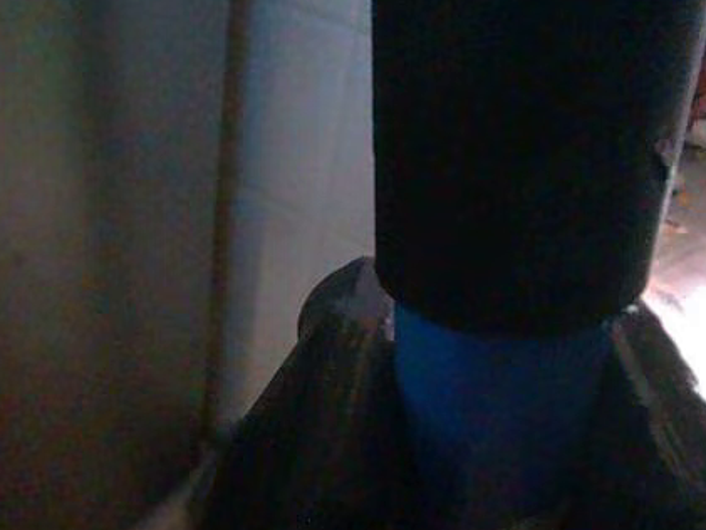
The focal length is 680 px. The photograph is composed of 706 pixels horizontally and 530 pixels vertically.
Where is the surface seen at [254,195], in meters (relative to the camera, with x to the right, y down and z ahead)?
(-0.127, -0.092, 0.904)

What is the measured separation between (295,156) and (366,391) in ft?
2.614

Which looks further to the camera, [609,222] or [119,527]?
[119,527]

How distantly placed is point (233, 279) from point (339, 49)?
36.6cm

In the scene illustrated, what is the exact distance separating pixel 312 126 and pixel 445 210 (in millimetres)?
777

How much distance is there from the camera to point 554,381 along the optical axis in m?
0.063

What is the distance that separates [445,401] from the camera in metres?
0.065

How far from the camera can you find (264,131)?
2.824ft

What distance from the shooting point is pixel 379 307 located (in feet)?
0.249

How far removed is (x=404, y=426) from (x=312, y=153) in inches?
30.45

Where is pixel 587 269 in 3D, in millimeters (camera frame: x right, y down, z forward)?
(20, 0, 56)

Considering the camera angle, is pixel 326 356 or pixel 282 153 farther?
pixel 282 153

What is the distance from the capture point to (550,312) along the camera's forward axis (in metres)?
0.057

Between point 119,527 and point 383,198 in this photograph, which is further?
point 119,527

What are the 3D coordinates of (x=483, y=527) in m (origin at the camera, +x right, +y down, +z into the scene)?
(0.014, 0.028, 0.074)

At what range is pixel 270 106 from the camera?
0.842 meters

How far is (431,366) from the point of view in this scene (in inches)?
2.54

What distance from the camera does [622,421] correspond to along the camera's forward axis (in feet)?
0.213

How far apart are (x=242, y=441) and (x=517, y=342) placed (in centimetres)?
2.6

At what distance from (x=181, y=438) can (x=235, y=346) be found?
0.148 m

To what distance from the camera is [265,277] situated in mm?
940
